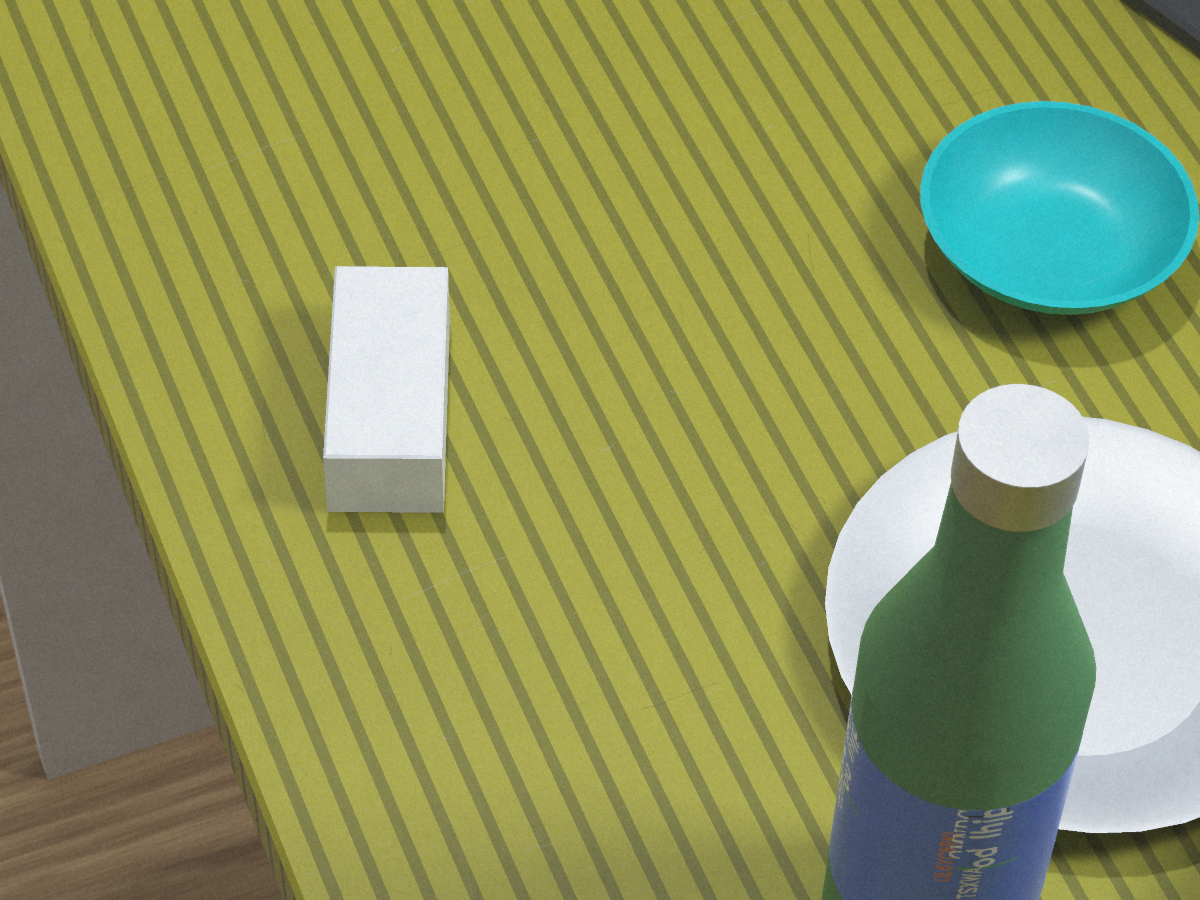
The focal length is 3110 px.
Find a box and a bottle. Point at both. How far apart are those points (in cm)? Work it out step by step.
Box: at (387, 390), depth ≈ 97.5 cm
Bottle: at (972, 677), depth ≈ 75.4 cm
Offset across the image ≈ 17.4 cm
Depth offset = 97.5 - 75.4 = 22.1 cm
Straight-line distance = √(offset across the image² + depth offset²) = √(17.4² + 22.1²) = 28.1 cm
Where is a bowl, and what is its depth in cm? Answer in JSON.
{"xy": [1059, 206], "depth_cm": 106.2}
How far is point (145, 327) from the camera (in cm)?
102.7
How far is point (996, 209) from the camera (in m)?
1.060
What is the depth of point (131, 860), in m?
1.795
